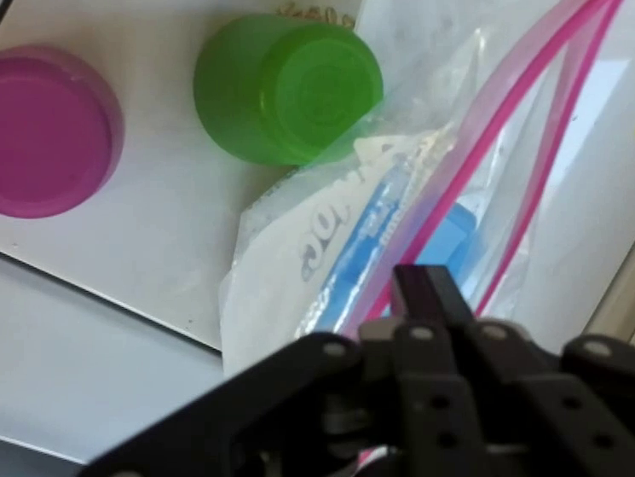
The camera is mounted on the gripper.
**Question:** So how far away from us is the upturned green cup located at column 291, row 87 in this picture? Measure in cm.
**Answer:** About 24.6 centimetres.

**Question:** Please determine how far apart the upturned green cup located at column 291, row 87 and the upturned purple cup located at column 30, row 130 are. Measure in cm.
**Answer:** About 9.7 centimetres.

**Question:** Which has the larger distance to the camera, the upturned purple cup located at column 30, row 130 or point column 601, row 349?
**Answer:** The upturned purple cup located at column 30, row 130.

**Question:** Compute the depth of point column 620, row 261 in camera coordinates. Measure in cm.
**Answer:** About 48.6 centimetres.

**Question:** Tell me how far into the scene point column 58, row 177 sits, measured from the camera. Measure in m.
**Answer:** About 0.224 metres.

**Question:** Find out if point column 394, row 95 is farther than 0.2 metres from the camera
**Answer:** Yes.

